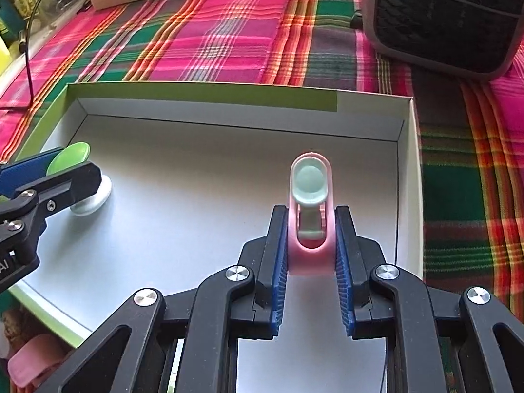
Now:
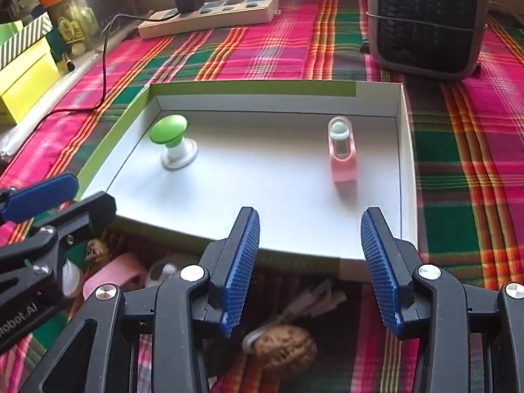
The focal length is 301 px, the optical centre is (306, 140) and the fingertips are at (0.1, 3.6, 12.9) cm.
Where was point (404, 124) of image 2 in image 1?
[411, 160]
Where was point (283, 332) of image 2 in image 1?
out of view
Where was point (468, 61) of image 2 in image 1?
[504, 57]
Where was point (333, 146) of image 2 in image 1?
[296, 214]
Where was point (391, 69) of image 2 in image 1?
[392, 58]
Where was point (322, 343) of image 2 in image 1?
out of view
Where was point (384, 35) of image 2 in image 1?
[386, 10]
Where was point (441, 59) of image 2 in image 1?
[467, 52]
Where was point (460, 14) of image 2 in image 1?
out of view
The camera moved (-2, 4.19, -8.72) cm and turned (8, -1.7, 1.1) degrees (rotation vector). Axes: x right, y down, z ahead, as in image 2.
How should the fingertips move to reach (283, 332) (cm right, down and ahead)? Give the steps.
Same point in image 1: out of view, so can't triangulate
Estimated depth ≈ 12.2 cm
Right of the camera ≈ -1.1 cm
Down from the camera ≈ 9.2 cm
Offset = (right, down, depth) − fingertips = (-1.1, 9.2, 12.2) − (0.1, 3.6, 12.9) = (-1.2, 5.6, -0.7) cm
Between the fingers? no
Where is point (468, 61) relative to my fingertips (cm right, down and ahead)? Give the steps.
Same point in image 1: (504, 57)
Lens distortion: too large to triangulate
Estimated depth ≈ 25.2 cm
Right of the camera ≈ 15.5 cm
Down from the camera ≈ -7.5 cm
Offset = (right, down, depth) − fingertips = (15.5, -7.5, 25.2) − (0.1, 3.6, 12.9) = (15.4, -11.1, 12.3) cm
Between the fingers? no
